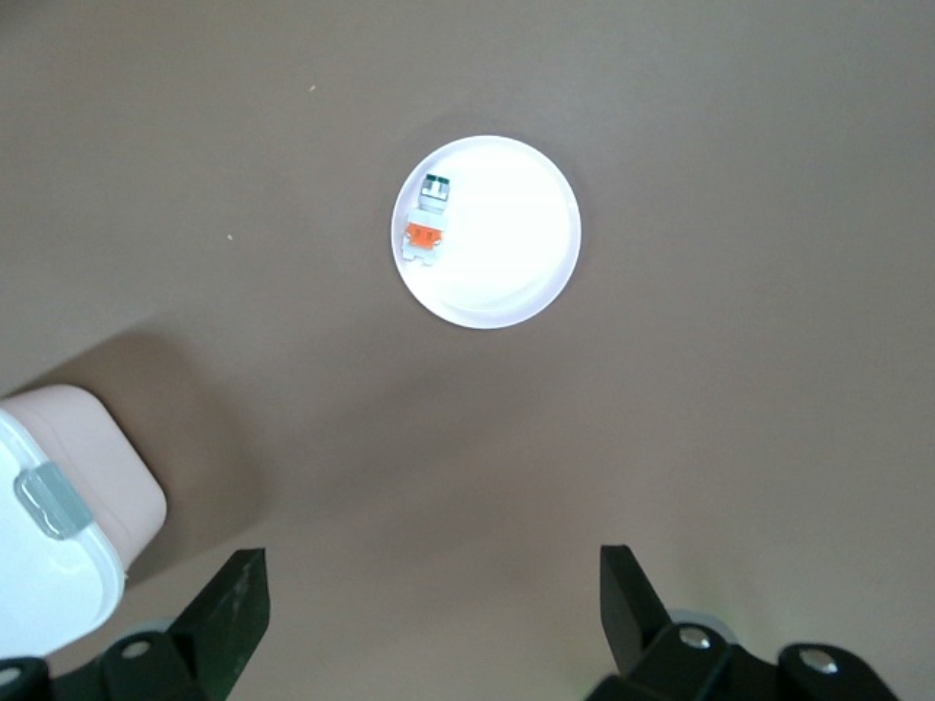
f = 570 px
Which way should you move, and how far in each direction, so you point directly at the pink plate near (504,269)?
(A) left by 49 mm / up by 96 mm
(B) left by 49 mm / down by 96 mm
(C) right by 49 mm / up by 96 mm
(D) right by 49 mm / down by 96 mm
=> (C)
